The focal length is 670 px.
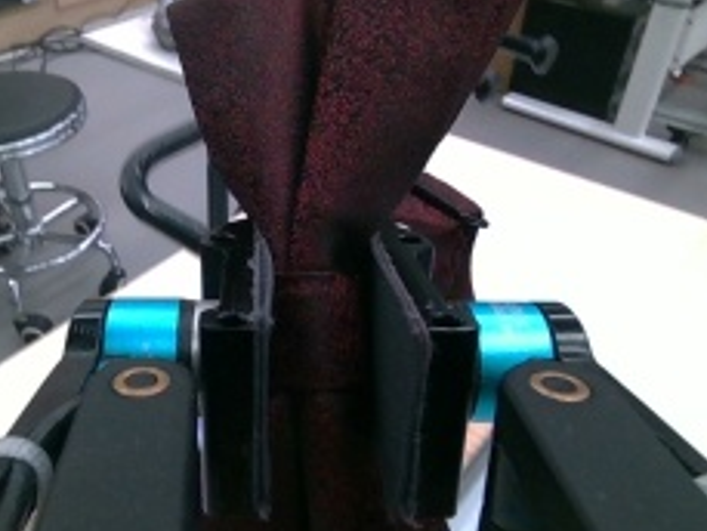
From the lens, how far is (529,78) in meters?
2.135

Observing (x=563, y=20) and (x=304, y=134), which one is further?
(x=563, y=20)

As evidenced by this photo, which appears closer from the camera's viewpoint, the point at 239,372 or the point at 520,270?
the point at 239,372

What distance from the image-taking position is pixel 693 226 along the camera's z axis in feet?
1.840

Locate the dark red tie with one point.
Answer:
(334, 94)

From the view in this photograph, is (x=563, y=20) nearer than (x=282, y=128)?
No

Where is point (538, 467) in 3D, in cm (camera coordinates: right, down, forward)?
(1.6, 1.8, 6.4)

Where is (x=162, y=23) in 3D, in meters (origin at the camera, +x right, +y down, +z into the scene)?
(-0.713, -0.905, 2.396)

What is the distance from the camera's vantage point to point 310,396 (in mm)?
92

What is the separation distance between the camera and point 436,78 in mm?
91

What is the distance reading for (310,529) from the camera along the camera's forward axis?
0.092 m

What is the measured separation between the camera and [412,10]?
0.286ft

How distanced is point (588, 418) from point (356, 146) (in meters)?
0.044

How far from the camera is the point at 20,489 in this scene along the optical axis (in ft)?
0.193

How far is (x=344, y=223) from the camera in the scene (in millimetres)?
93

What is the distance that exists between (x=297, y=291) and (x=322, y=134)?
0.022 m

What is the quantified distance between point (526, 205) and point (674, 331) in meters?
0.158

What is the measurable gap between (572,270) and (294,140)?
420mm
